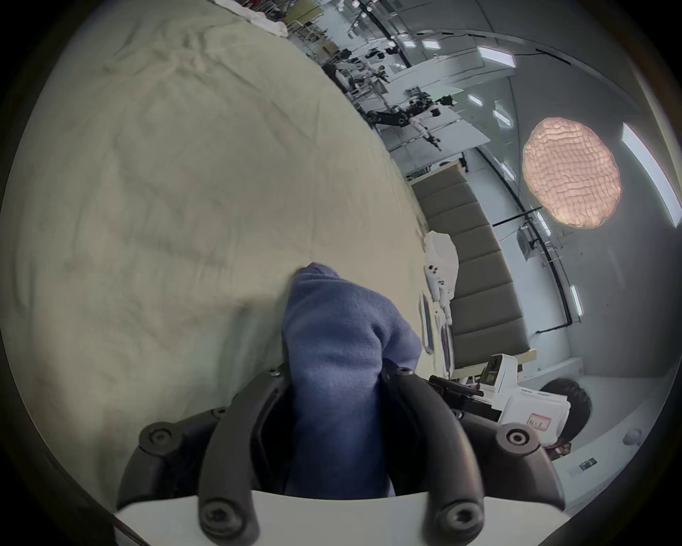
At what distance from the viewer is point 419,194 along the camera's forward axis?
1133mm

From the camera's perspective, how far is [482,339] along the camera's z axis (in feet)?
2.310

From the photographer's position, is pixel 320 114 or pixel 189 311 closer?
pixel 189 311

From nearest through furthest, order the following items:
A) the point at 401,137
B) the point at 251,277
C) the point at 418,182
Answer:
the point at 251,277 < the point at 418,182 < the point at 401,137

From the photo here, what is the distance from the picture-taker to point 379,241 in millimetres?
330

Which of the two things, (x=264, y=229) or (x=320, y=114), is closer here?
(x=264, y=229)

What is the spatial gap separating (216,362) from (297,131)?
0.267 meters

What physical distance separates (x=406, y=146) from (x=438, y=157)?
2.707ft

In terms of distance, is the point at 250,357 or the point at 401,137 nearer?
the point at 250,357

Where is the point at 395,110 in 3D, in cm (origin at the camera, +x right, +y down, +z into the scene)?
(70.6, -213.6, 200.6)

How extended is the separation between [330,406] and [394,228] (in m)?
0.434

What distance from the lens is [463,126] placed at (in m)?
2.275

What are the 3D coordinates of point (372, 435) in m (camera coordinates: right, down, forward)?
(0.013, 0.070, 0.068)

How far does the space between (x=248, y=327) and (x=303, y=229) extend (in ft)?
0.327

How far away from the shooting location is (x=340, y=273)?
0.201m

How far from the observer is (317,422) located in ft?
0.224

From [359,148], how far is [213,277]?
0.494 m

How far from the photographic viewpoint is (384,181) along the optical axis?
0.549 meters

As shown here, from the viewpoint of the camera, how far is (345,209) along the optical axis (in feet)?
0.854

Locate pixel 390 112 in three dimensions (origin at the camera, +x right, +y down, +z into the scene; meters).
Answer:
(0.654, -2.131, 2.062)

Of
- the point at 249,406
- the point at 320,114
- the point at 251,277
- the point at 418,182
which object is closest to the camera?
the point at 249,406

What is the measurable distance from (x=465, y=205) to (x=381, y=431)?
1.163 meters

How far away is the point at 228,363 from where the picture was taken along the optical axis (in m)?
0.087
